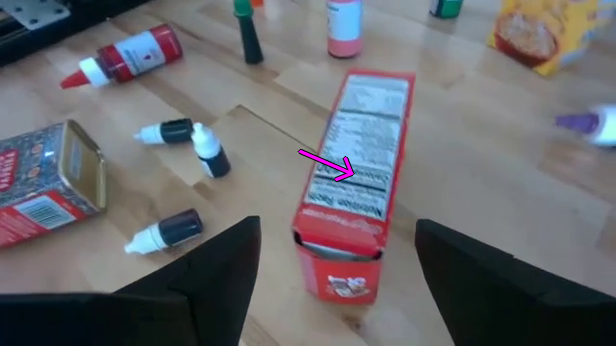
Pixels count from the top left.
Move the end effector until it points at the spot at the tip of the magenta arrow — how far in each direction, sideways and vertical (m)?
right by 0.009 m, up by 0.007 m
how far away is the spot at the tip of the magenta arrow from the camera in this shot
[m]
about 0.147 m
